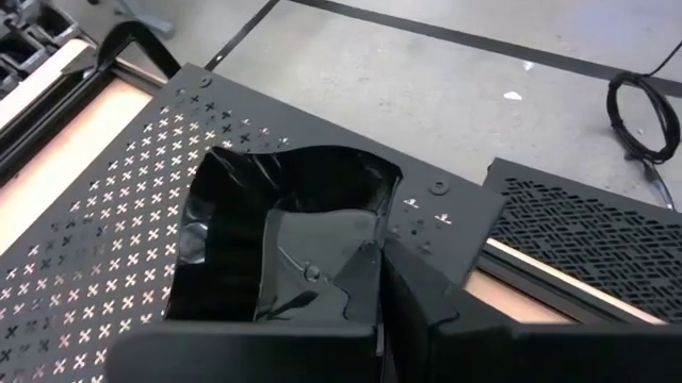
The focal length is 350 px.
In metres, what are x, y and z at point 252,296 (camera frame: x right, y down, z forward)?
(-0.038, 0.043, 0.143)

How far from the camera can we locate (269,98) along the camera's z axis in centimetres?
21.3

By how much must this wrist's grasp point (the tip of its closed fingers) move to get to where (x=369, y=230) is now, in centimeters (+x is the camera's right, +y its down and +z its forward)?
(0.0, -0.4, 2.9)

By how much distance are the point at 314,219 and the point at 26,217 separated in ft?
1.585

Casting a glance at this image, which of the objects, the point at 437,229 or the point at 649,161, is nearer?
the point at 437,229

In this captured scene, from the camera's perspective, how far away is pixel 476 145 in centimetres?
134.8

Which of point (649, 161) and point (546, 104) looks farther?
point (546, 104)

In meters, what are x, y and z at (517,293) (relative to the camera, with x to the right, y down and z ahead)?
(0.137, 0.079, 0.270)

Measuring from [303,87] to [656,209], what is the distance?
4.740 feet

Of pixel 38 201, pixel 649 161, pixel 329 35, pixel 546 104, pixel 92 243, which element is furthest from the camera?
pixel 329 35

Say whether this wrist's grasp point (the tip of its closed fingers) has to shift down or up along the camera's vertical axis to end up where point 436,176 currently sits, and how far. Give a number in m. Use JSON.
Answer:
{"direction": "up", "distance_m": 0.026}

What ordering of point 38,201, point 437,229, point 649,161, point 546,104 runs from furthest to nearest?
point 546,104
point 649,161
point 38,201
point 437,229

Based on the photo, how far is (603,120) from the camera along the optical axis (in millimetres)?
1286

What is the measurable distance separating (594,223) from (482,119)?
0.936 meters

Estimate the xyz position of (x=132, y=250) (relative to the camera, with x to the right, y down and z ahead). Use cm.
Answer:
(-11.1, 3.0, 18.1)

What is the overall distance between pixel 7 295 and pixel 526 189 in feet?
2.124

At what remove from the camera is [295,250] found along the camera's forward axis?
0.144 meters

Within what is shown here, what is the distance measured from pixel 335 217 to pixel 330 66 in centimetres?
170.5

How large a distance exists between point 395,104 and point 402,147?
23.0 cm

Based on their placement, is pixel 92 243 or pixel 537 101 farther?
pixel 537 101

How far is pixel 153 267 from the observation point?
173mm

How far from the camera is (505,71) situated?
1.490 m

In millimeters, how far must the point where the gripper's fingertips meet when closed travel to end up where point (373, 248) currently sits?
14

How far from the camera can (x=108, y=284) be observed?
0.573 feet

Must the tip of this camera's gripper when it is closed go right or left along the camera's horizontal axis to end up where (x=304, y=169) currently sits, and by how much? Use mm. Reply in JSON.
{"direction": "left", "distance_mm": 27}

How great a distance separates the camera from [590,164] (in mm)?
1218

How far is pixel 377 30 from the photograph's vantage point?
178.0 cm
